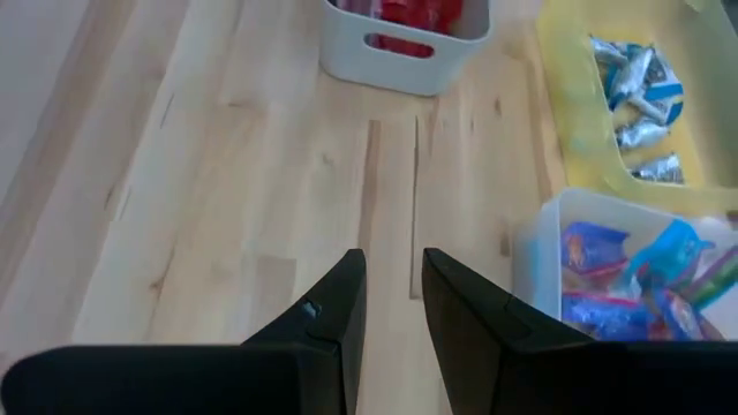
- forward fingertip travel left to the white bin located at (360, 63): 0.249 m
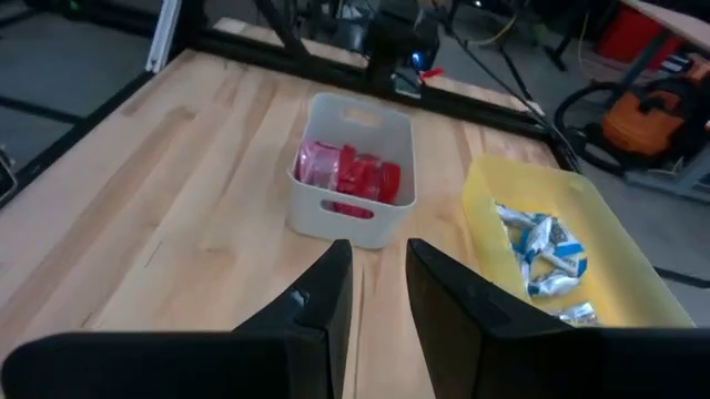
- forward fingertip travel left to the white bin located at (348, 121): 0.425 m
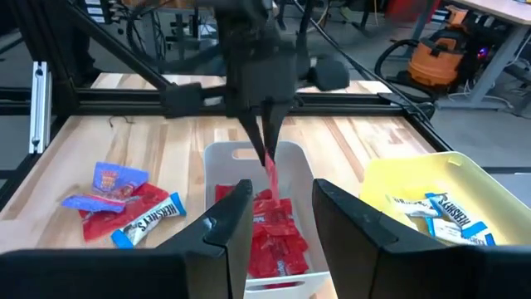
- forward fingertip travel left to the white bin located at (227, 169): 0.267 m
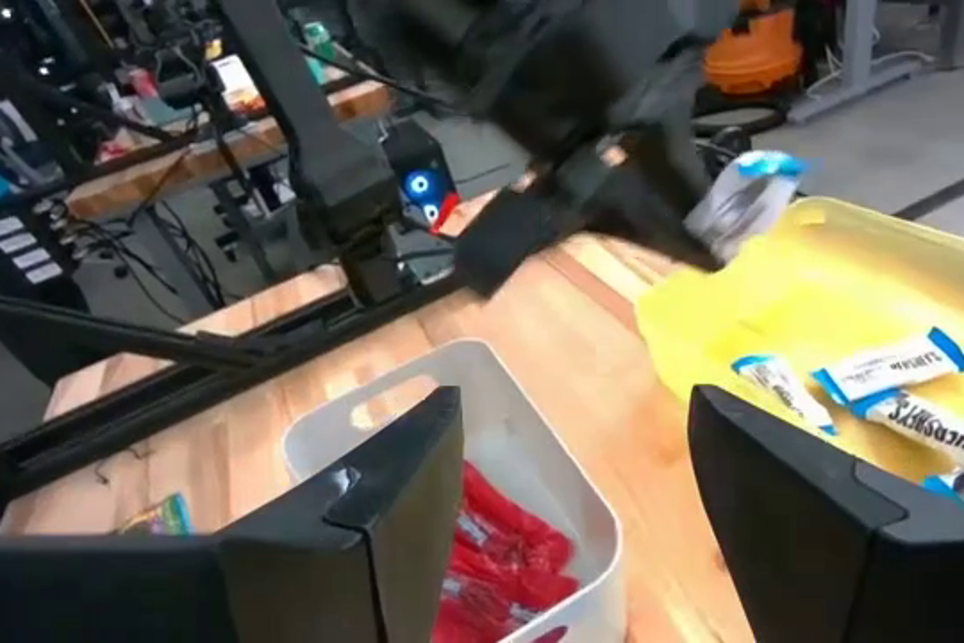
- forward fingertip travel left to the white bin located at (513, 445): 0.245 m
